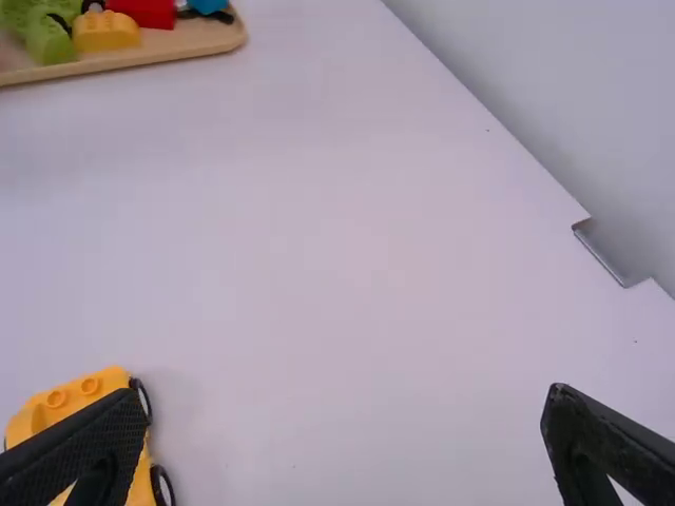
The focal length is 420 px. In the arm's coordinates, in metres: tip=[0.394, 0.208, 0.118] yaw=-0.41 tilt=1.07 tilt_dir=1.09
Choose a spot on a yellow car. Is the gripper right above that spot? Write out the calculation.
Yellow car: pixel (55, 405)
Where the gripper would land: (309, 488)
Error right in the picture ≈ -0.131 m
Error up in the picture ≈ 0.033 m
Picture right, in the arm's axes = (cos(yaw), sin(yaw)) = (cos(-0.41), sin(-0.41)) = (0.917, -0.399)
Picture up, in the arm's axes = (-sin(yaw), cos(yaw)) = (0.399, 0.917)
Move = error right × picture right + error up × picture up = -0.131 × (0.917, -0.399) + 0.033 × (0.399, 0.917) = (-0.107, 0.083) m
New position = tip + move = (0.394, 0.208) + (-0.107, 0.083) = (0.287, 0.291) m
Length of the move = √((-0.107)² + 0.083²) = 0.135 m
Lined up (within 0.02 m)? 0.135 ≥ 0.02, so no
